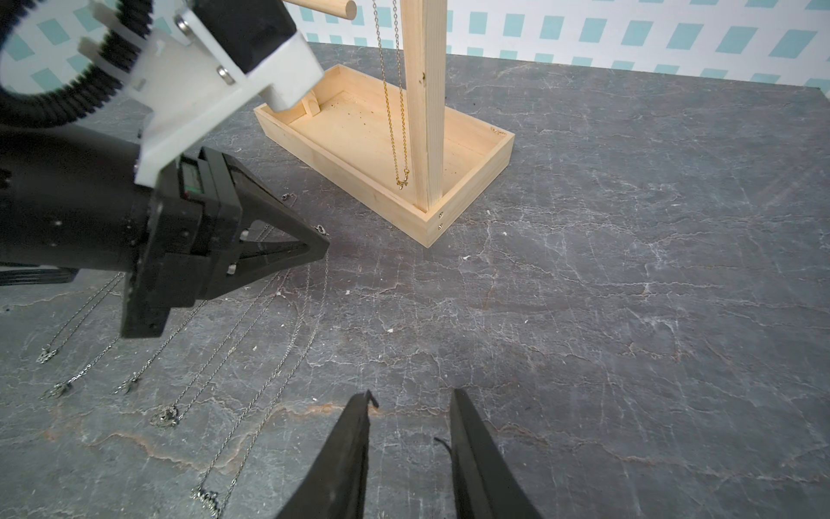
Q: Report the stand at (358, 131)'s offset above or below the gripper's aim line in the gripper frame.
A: up: 4.7cm
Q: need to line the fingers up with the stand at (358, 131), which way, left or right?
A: left
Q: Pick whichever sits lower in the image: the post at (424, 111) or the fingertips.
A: the fingertips
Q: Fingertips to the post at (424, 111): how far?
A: 18.0cm
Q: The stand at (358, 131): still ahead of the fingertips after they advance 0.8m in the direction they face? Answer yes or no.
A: no
